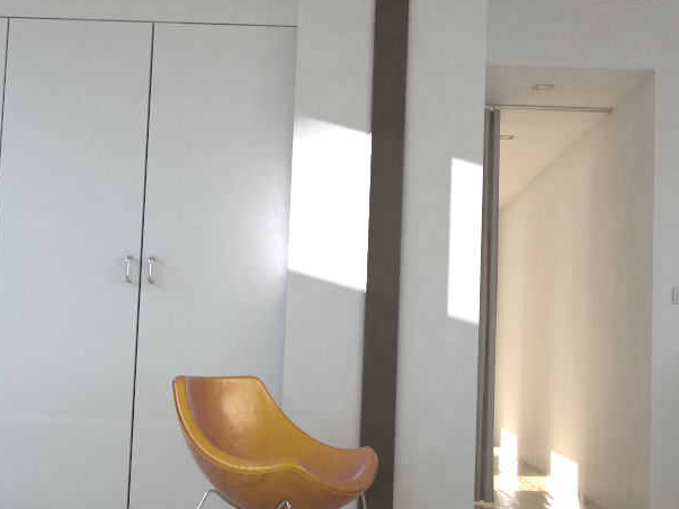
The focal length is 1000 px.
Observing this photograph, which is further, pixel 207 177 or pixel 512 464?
pixel 512 464

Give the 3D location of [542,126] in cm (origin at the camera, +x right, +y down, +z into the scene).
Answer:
(128, -81, 637)

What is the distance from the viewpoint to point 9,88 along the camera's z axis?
4.39 meters

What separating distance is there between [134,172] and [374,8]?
125 centimetres

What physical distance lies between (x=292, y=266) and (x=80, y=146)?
1089 mm

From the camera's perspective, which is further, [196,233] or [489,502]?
[489,502]

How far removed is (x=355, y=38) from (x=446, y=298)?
3.83ft

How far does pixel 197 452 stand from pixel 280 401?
0.96 meters

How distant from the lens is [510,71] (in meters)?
5.18

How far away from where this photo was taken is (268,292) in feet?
14.1

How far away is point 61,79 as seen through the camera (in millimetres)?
4397

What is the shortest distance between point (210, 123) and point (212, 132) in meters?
0.04

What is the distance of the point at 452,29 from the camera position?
4.26m

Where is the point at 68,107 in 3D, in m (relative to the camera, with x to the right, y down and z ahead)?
(-1.19, -0.64, 4.38)

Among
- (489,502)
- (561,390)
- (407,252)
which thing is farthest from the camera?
(561,390)

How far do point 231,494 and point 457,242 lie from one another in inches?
58.0

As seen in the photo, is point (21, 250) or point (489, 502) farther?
point (489, 502)

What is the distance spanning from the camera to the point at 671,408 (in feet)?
16.1

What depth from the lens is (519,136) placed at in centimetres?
668

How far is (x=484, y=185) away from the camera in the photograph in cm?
581

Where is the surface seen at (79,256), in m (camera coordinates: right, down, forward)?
(-1.13, 0.01, 4.32)

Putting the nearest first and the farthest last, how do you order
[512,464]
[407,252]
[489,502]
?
[407,252], [489,502], [512,464]

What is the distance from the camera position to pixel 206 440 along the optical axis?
10.9ft
